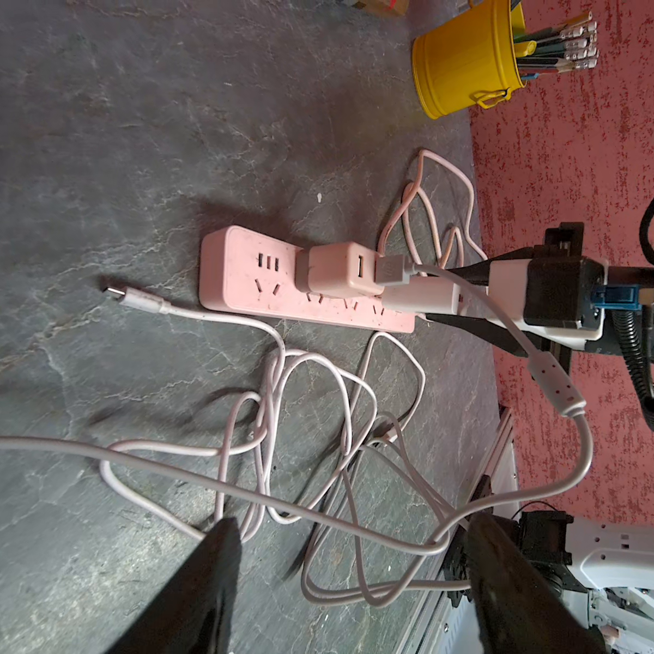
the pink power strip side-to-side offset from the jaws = Left by 60 millimeters.
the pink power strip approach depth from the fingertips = 138 millimeters.
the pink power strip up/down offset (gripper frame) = Up by 23 millimeters.
